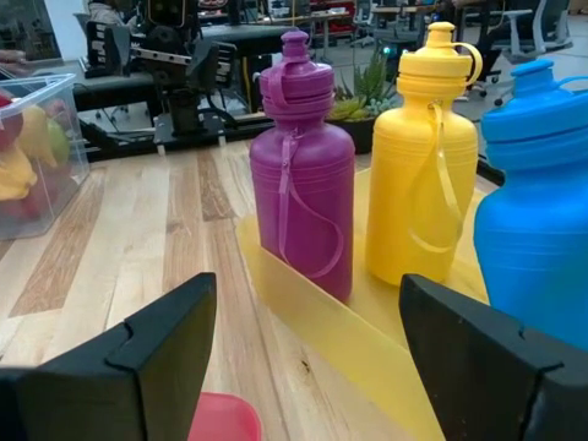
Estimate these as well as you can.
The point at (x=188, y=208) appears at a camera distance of 0.499 m.
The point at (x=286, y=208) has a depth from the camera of 0.260 m.
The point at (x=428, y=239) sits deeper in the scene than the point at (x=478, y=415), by 0.227 m.
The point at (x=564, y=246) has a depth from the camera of 0.184 m.
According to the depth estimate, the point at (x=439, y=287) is 0.097 m from the camera.
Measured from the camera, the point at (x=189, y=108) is 0.684 m away.
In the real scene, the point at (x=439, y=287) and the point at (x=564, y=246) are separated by 0.122 m, point to point.
